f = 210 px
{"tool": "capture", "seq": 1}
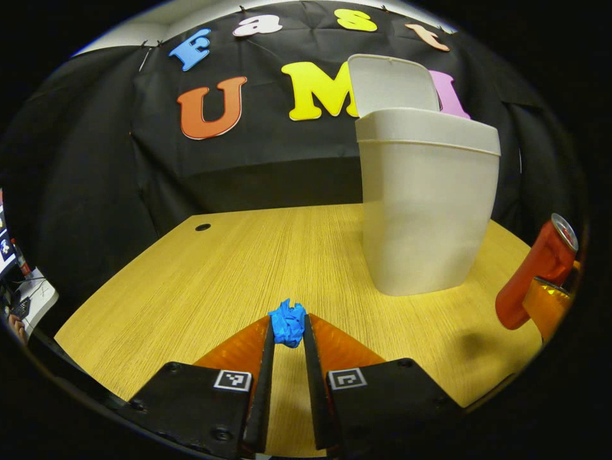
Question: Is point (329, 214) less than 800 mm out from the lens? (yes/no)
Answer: yes

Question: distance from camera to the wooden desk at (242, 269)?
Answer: 368 mm

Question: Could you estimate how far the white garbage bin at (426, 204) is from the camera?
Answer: 183 mm

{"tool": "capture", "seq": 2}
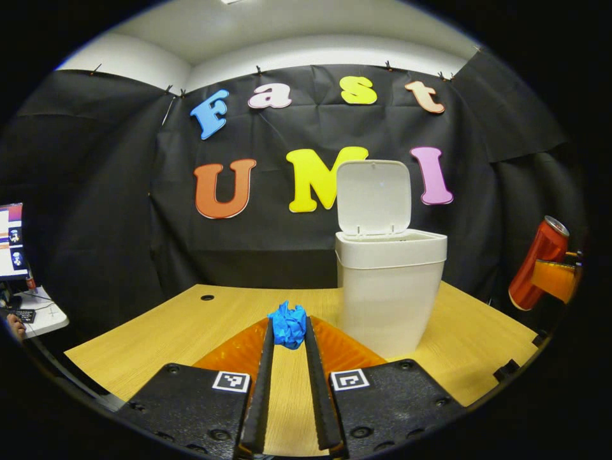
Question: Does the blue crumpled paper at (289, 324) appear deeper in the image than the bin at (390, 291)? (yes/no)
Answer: no

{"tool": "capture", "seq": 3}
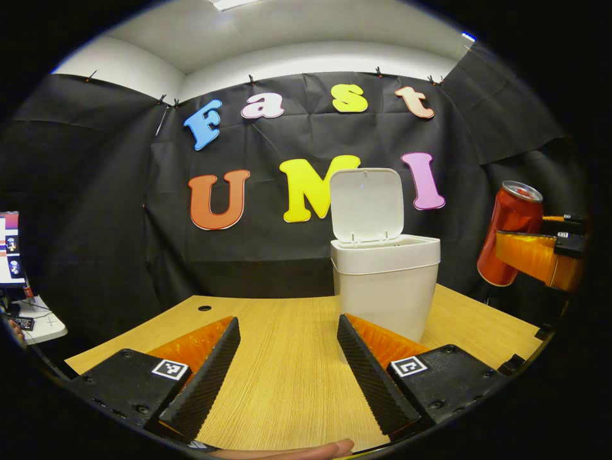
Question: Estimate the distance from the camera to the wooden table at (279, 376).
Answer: 275 mm

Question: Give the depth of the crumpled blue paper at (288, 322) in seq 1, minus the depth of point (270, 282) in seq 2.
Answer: -638 mm

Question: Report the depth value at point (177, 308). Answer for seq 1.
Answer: 262 mm

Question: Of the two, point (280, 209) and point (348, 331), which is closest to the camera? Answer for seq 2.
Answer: point (348, 331)

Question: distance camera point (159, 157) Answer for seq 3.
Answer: 724 mm

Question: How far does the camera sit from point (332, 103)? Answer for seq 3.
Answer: 788 mm

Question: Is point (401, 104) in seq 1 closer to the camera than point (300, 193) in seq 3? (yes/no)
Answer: yes

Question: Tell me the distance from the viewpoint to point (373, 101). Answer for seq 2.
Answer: 733 mm

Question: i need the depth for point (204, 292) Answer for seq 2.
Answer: 651 mm

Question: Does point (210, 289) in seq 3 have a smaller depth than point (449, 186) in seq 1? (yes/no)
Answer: no

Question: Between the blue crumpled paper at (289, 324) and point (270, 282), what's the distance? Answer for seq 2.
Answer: 671 mm

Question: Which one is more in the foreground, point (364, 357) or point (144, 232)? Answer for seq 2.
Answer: point (364, 357)

